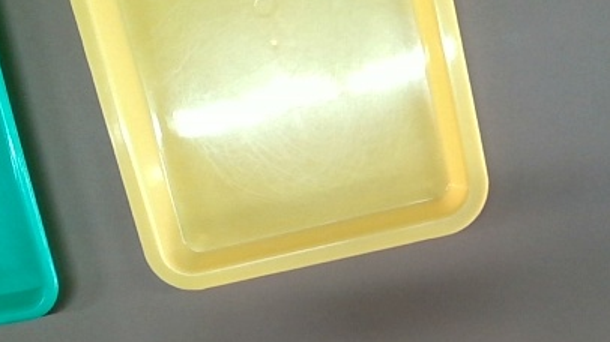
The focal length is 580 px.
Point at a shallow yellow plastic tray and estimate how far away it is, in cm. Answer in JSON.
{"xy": [268, 20], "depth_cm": 43.7}
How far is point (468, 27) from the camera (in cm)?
43.4
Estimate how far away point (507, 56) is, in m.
0.437
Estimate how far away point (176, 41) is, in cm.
44.2
